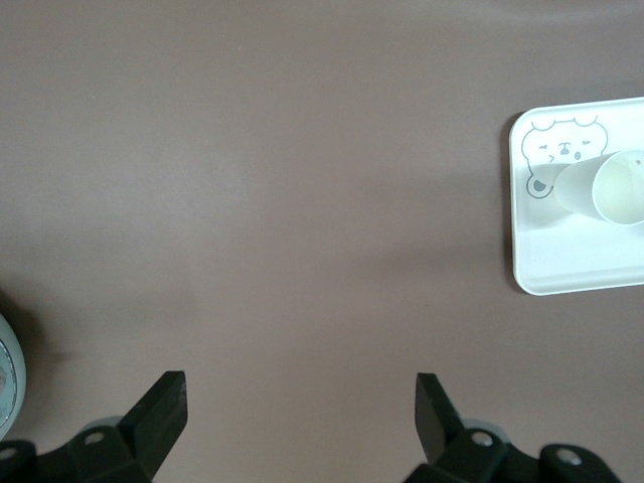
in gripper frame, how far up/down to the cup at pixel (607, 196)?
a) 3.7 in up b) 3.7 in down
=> a) 3.7 in up
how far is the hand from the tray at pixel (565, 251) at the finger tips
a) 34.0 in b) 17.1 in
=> b) 17.1 in
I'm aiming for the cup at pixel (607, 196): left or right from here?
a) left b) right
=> b) right
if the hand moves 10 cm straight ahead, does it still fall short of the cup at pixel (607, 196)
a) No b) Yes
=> b) Yes
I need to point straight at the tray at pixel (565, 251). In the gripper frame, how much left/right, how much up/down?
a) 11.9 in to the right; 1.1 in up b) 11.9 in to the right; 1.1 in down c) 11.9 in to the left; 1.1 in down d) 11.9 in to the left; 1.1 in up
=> a) 11.9 in to the right; 1.1 in up
